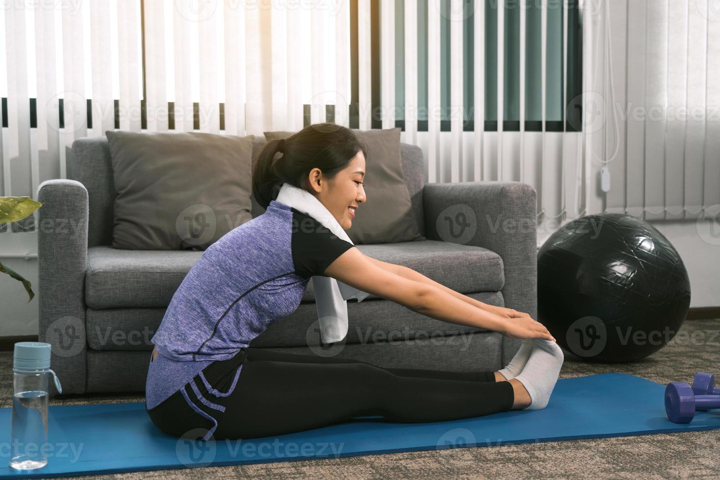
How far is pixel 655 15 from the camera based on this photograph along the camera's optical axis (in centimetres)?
350

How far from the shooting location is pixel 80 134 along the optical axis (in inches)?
114

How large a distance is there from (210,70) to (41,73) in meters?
0.65

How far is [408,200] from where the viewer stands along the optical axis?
9.22 feet

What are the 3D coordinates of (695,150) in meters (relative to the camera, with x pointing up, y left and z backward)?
(0.45, -1.68, -3.61)

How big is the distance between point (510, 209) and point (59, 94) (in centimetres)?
182

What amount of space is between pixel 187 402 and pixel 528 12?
2.57 meters

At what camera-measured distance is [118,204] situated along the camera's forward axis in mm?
2541

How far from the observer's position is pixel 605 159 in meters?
3.54

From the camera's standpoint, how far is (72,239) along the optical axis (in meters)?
2.02

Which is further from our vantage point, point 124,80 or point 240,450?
point 124,80

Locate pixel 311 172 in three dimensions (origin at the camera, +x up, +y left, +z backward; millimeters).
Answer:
(159, 114, -1701)

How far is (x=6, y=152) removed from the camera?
9.27 feet

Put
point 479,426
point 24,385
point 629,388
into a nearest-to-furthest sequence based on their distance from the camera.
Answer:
1. point 24,385
2. point 479,426
3. point 629,388

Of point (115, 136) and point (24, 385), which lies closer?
point (24, 385)

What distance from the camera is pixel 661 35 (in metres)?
3.51

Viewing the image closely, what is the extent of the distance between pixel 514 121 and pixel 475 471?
2.21 metres

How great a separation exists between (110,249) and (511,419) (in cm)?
144

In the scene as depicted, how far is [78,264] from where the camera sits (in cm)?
203

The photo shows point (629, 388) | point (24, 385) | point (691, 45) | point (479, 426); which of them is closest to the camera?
point (24, 385)

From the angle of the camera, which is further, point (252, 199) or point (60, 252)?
point (252, 199)

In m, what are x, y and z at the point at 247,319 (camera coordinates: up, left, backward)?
(-0.18, 0.26, -1.63)

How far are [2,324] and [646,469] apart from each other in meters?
2.48
